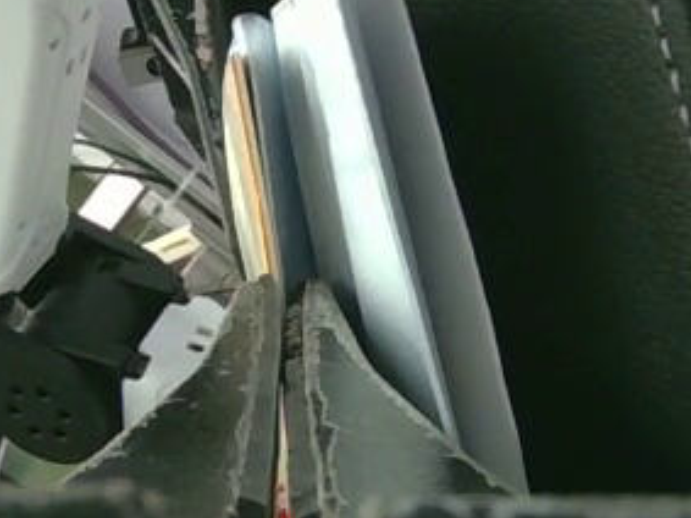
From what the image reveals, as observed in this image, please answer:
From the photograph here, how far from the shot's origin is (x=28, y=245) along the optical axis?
44.4cm

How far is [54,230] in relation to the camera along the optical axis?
0.46 metres

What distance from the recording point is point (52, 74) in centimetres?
39.6

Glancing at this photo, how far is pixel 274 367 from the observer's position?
0.358 feet

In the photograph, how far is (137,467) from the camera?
8.3 centimetres

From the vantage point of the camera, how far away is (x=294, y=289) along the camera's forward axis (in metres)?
0.15

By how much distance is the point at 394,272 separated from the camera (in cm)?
12.8

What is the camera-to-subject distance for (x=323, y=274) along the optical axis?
14.8 cm

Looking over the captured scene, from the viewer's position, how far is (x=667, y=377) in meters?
0.15
